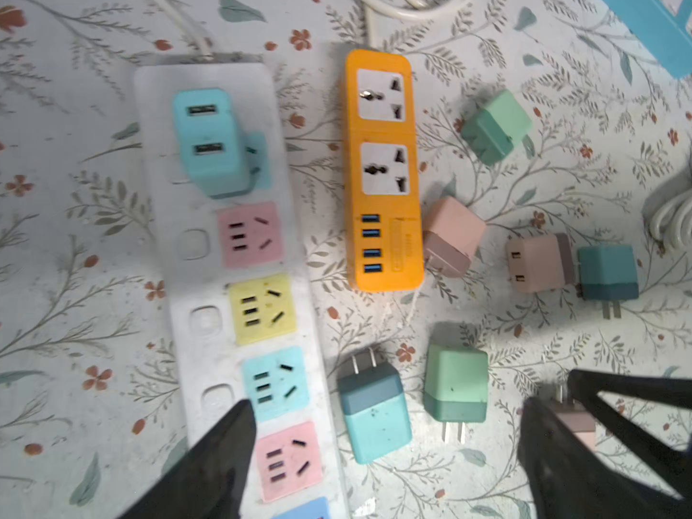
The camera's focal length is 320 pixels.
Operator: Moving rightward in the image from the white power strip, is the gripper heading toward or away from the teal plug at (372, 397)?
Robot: toward
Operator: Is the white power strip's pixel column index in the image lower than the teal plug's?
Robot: yes
